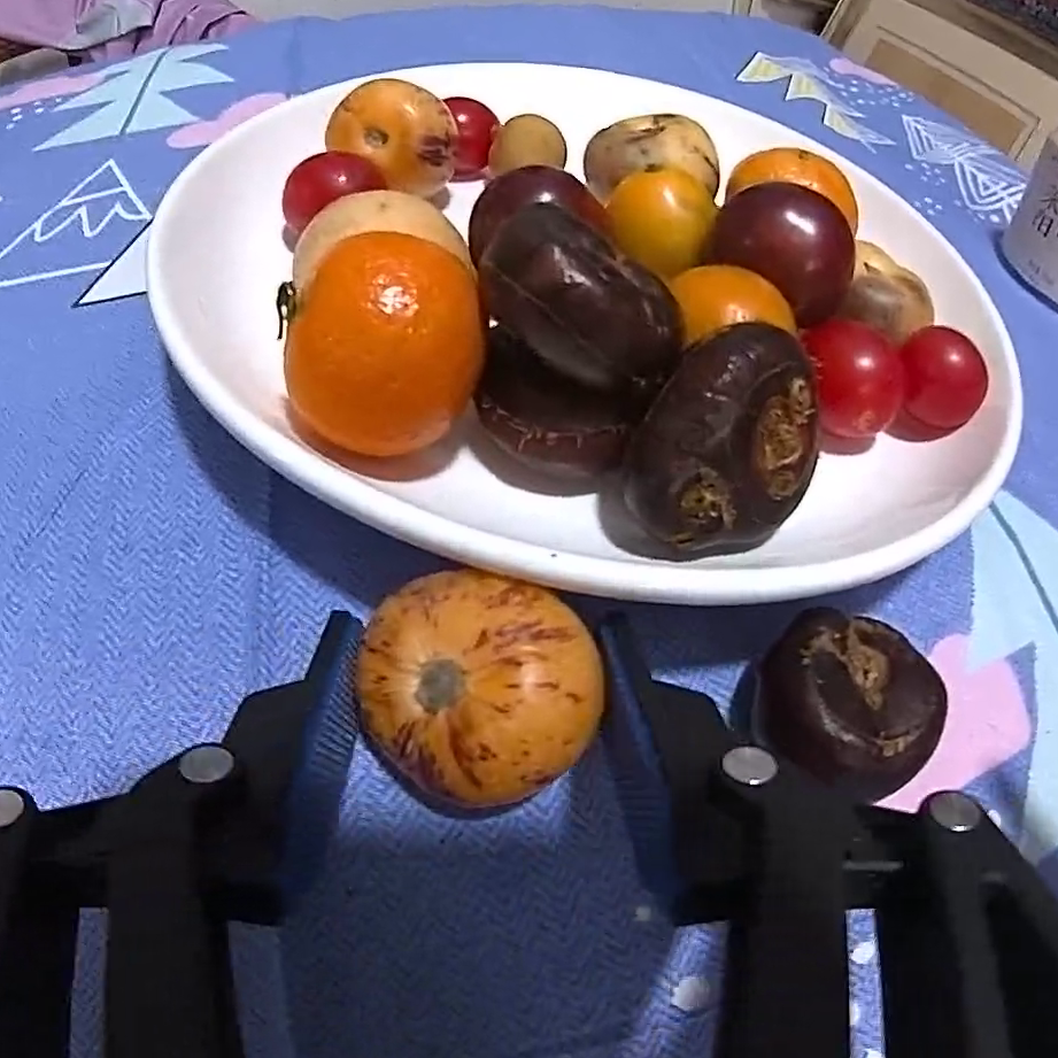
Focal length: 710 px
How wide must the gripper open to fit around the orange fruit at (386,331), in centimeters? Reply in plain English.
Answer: The orange fruit at (386,331): about 3.7 centimeters.
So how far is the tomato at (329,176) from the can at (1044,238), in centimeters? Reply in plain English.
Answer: About 32.3 centimeters apart.
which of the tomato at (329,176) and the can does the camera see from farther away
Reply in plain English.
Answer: The can, I'd say.
